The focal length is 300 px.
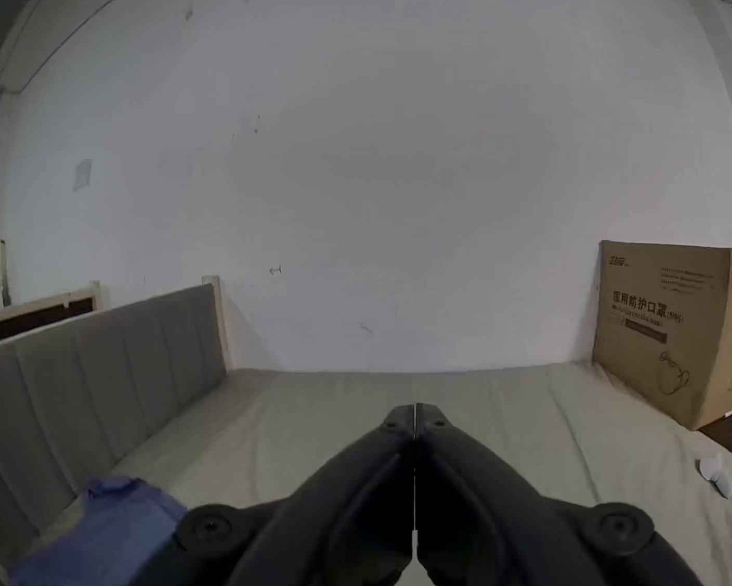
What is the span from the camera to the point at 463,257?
97.7 centimetres

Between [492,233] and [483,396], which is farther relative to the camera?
[492,233]

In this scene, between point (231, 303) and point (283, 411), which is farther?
point (231, 303)

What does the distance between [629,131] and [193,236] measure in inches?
74.74

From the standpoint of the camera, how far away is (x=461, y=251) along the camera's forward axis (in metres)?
0.974

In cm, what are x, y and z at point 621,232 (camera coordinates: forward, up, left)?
(86.6, 24.5, -101.6)

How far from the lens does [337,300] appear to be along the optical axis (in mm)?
1060

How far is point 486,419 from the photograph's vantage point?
0.699 m

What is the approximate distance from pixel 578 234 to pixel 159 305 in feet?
4.752

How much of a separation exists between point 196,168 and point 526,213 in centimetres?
131.1

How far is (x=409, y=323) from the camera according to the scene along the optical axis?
1039 millimetres

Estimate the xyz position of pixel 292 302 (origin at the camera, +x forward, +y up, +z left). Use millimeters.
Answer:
(1085, -36, 274)

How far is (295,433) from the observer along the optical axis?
2.317ft

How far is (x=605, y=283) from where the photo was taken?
34.94 inches

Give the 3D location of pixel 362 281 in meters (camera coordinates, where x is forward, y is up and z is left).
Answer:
(1.037, 0.041, 0.014)

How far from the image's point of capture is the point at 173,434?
663 millimetres

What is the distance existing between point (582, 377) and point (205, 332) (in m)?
1.371

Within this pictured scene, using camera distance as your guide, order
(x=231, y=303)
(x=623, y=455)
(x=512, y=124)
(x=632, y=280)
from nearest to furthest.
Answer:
(x=623, y=455) < (x=632, y=280) < (x=512, y=124) < (x=231, y=303)

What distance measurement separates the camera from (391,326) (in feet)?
3.442

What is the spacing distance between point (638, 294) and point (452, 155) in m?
0.809

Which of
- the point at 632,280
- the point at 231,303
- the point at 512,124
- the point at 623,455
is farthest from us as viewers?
the point at 231,303

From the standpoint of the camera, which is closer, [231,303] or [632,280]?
[632,280]

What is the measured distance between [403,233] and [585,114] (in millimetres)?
904
